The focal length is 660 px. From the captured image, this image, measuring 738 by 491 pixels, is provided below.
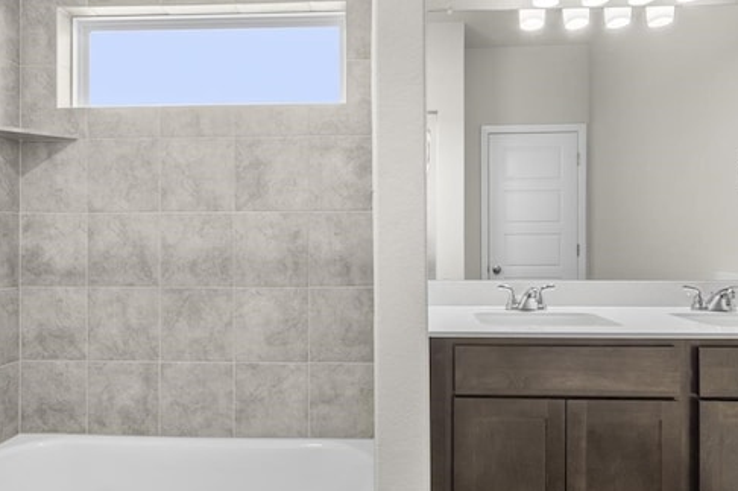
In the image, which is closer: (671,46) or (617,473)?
(617,473)

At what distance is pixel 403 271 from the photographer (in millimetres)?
1603

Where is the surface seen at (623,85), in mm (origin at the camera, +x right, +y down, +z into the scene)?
(958, -601, 2508)

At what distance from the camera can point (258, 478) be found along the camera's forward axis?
237 centimetres

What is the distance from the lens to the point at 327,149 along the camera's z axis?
2450 mm

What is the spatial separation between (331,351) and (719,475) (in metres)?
1.29

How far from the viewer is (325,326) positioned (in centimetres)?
246

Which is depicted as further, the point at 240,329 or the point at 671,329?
the point at 240,329

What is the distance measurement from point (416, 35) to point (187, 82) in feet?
4.42

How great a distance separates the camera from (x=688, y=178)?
99.2 inches

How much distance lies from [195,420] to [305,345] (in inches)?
20.1

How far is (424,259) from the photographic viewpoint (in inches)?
63.3

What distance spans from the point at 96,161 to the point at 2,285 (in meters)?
0.56

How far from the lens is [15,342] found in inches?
98.2

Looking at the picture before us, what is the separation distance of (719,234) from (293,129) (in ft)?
5.40

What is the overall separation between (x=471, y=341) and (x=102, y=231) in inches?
57.8

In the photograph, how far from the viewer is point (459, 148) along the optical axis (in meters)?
2.53

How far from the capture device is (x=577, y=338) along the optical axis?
191 centimetres

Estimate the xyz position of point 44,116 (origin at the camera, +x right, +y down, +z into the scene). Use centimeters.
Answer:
(-124, -49, 251)

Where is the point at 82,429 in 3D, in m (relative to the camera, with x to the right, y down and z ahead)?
(-1.10, 0.71, 2.51)

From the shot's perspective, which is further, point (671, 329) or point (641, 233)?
point (641, 233)
